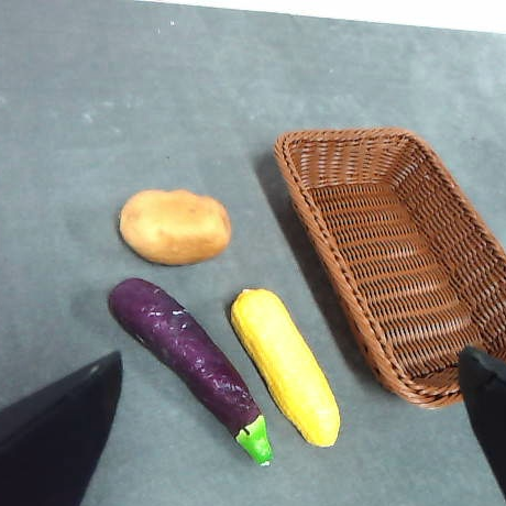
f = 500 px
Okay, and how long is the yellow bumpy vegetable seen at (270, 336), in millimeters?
Tip to tip, the yellow bumpy vegetable seen at (270, 336) measures about 134 mm.

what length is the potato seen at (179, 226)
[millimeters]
Based on the photo, the length of the potato seen at (179, 226) is estimated at 90 mm.

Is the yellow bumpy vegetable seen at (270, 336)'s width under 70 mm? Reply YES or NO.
YES

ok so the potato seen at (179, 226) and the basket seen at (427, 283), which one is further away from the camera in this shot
As for the potato seen at (179, 226) and the basket seen at (427, 283), the farther away is the basket.

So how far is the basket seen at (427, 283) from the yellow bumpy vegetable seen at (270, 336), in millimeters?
The Euclidean distance from the basket seen at (427, 283) to the yellow bumpy vegetable seen at (270, 336) measures 200 mm.

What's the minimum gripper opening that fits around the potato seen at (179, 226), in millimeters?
The potato seen at (179, 226) is approximately 61 mm in width.

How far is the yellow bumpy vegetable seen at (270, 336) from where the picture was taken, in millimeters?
Seen from the camera, the yellow bumpy vegetable seen at (270, 336) lies at a depth of 382 mm.

